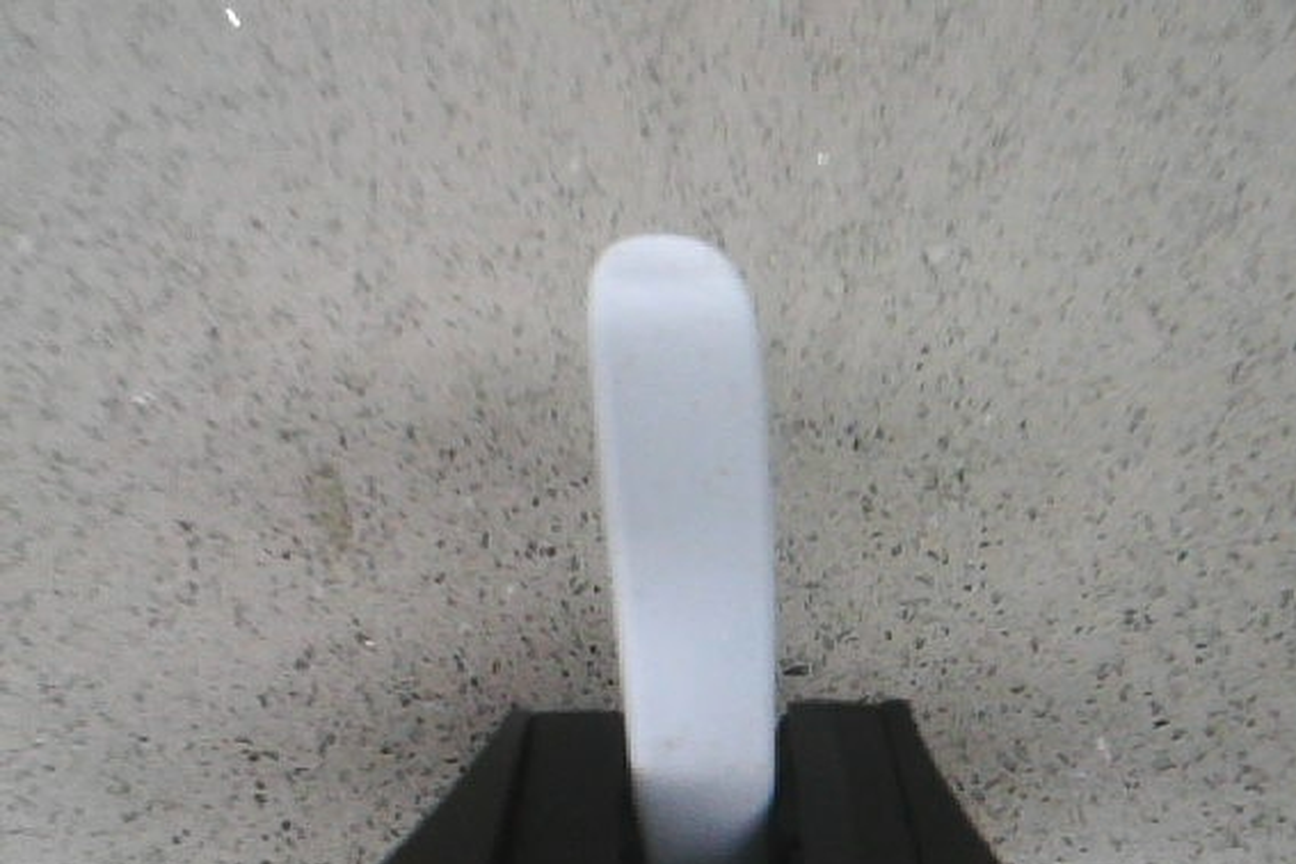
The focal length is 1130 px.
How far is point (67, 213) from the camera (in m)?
0.294
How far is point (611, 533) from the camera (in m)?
0.092
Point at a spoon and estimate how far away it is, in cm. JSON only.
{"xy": [680, 501], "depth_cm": 9.2}
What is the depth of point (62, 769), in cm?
26.6
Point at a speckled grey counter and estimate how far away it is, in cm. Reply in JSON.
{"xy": [1189, 456], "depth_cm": 26.3}
